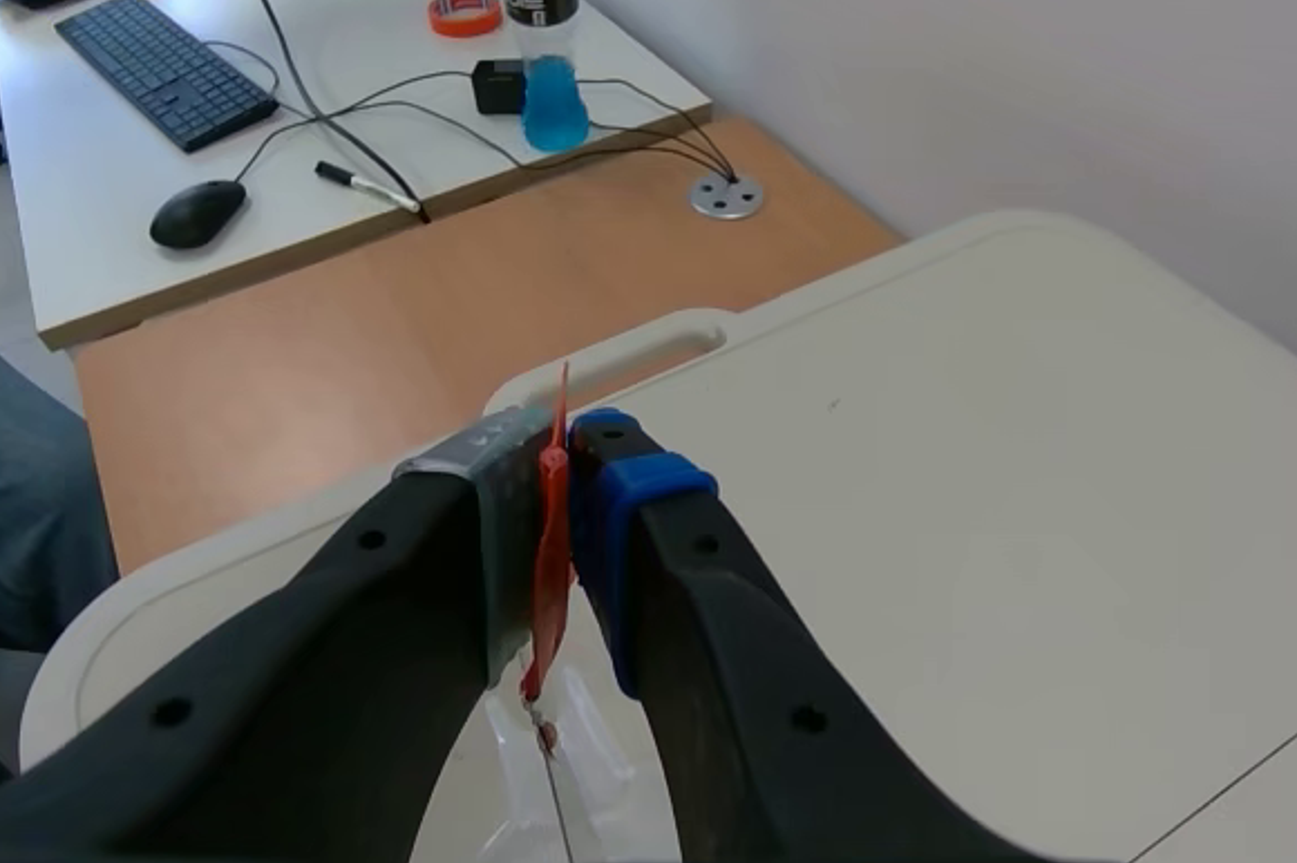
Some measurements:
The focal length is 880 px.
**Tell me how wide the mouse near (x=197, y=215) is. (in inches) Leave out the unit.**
2.2

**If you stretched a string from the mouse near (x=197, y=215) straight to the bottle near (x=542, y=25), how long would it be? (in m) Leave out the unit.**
0.377

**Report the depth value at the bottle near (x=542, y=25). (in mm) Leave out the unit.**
832

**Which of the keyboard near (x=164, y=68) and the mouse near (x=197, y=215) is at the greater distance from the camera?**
keyboard

